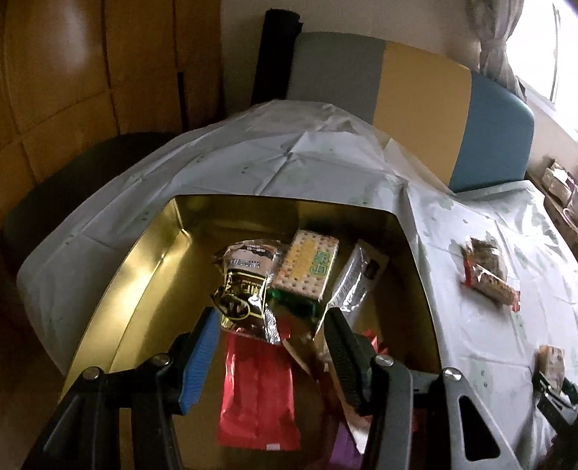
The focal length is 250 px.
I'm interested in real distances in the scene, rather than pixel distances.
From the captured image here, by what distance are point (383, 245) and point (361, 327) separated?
0.366ft

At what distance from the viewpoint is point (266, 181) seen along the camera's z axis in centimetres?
40.4

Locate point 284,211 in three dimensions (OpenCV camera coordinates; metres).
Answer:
(-0.005, -0.027, 0.292)

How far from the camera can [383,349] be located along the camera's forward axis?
0.196 meters

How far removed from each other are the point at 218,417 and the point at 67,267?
11.50 inches

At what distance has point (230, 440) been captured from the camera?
130mm

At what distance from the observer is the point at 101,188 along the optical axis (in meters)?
0.384

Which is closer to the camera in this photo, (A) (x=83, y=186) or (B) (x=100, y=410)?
(B) (x=100, y=410)

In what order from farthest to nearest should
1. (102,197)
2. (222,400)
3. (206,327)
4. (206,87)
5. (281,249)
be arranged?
(206,87), (102,197), (281,249), (222,400), (206,327)

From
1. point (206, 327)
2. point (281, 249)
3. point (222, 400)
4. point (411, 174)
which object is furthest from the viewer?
point (411, 174)

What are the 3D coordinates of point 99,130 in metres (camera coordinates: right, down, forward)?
(-0.661, -0.386, 0.621)

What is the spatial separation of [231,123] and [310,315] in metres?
0.631

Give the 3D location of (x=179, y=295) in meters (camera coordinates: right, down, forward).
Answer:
(-0.113, 0.062, 0.233)

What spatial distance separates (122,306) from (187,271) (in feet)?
0.280

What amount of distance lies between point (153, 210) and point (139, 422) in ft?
1.154

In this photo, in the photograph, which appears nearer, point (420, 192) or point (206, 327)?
point (206, 327)

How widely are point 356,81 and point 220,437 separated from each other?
1.061 meters

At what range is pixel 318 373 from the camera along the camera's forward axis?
17.3 centimetres

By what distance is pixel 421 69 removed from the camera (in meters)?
0.687

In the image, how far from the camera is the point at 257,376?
16.5cm

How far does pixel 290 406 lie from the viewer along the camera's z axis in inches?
5.93

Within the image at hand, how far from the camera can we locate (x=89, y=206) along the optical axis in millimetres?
343

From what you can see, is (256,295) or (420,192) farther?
(420,192)
